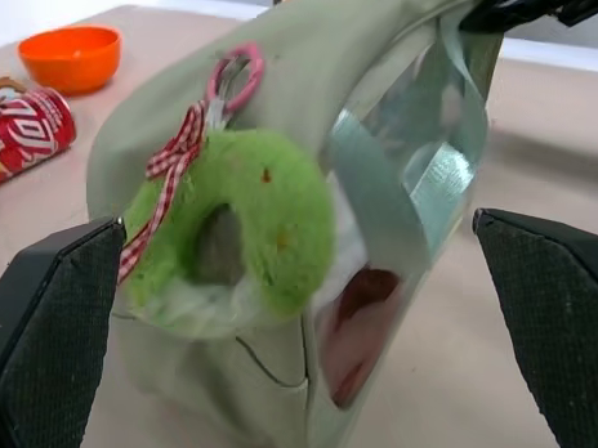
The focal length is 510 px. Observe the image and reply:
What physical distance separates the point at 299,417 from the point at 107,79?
1.551 ft

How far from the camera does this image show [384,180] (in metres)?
0.180

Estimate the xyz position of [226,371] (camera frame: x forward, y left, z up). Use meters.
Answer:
(0.182, 0.026, -0.053)

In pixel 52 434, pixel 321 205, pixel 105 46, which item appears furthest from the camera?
pixel 105 46

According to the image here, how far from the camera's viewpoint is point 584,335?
2.91 inches

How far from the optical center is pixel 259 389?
176 mm

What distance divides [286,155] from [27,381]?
0.090 meters

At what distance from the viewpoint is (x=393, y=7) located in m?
0.205

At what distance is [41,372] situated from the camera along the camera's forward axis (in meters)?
0.064

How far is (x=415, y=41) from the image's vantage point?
0.222m

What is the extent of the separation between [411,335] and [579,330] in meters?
0.207

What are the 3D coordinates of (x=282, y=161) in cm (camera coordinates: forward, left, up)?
(13.5, 0.4, 1.7)

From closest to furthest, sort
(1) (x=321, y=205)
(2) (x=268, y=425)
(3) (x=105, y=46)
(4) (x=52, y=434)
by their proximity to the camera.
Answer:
1. (4) (x=52, y=434)
2. (1) (x=321, y=205)
3. (2) (x=268, y=425)
4. (3) (x=105, y=46)

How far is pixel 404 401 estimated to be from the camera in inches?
9.70

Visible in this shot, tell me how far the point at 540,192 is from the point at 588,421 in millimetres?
346

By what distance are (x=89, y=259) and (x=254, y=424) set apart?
134 millimetres

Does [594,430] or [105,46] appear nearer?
[594,430]

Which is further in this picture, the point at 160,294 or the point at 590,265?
the point at 160,294

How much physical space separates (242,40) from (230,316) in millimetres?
104

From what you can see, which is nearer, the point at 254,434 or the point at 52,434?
the point at 52,434

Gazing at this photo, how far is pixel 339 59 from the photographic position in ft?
0.573

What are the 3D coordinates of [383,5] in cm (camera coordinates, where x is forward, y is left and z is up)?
(20.4, -3.4, 8.8)

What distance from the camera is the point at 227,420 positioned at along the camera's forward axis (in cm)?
20.2
